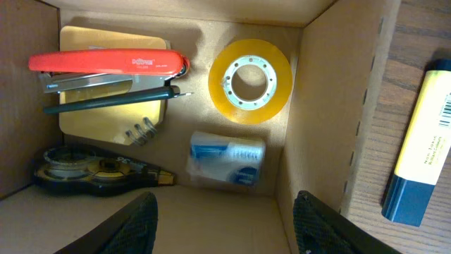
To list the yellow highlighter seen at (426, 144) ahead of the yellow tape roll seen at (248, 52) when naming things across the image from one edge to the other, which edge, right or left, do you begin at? Right.
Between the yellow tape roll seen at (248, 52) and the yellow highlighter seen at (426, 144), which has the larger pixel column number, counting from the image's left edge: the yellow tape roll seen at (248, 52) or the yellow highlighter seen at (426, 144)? The yellow highlighter.
